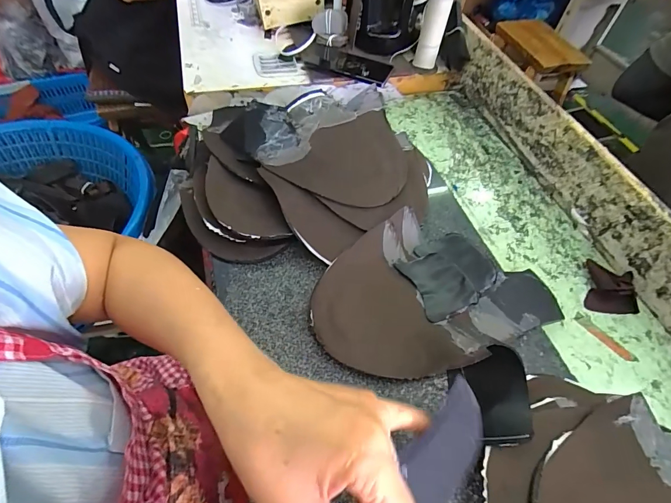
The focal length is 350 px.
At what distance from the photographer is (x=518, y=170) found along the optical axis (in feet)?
1.966

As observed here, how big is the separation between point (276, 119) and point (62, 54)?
6.055 feet

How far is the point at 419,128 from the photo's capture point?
0.643 m

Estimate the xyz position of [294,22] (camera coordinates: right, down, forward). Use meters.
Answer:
(-0.089, -0.495, 0.763)

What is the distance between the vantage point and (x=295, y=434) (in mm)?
163

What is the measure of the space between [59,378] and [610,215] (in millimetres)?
623

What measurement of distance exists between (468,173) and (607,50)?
2247 mm

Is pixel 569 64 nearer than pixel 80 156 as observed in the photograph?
No

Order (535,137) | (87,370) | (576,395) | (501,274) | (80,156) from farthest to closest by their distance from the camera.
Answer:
1. (80,156)
2. (535,137)
3. (501,274)
4. (576,395)
5. (87,370)

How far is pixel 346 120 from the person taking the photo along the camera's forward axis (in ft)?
1.542

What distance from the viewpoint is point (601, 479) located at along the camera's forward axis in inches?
11.02

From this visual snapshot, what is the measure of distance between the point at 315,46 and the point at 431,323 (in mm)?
633

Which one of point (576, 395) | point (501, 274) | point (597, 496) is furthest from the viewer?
point (501, 274)

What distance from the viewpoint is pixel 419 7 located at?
0.736m

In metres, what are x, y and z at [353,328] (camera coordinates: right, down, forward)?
(0.018, 0.079, 0.362)

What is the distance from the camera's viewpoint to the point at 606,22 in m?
1.950

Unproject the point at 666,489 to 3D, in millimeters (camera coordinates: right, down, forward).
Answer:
(254, 183, 272)

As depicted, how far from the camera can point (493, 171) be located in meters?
0.594

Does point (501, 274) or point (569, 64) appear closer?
point (501, 274)

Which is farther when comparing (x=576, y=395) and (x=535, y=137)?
(x=535, y=137)

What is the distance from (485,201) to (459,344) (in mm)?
296

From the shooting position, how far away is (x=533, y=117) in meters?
0.576

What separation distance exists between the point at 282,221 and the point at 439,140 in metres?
0.366
